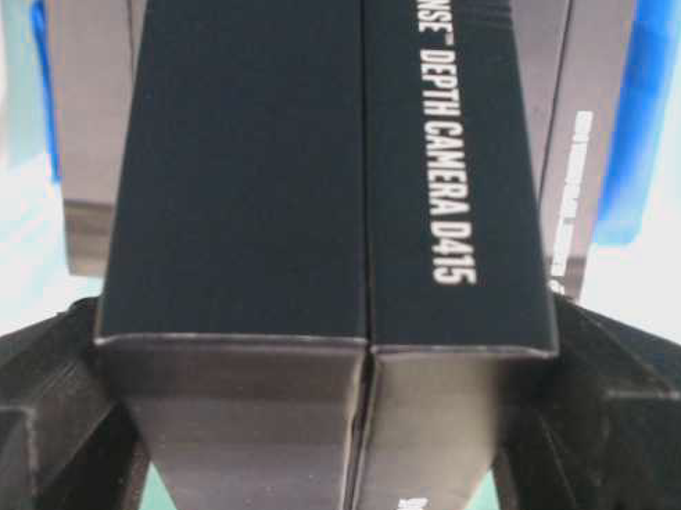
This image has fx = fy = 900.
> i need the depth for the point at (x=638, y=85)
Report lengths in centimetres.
39.0
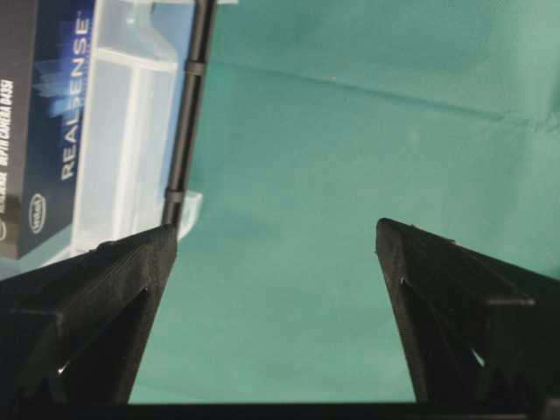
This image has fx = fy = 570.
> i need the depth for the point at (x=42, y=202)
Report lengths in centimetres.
27.4
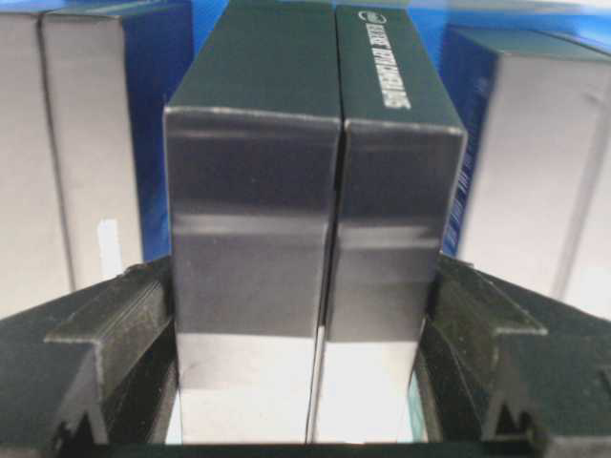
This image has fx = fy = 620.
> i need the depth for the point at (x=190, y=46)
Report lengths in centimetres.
23.8
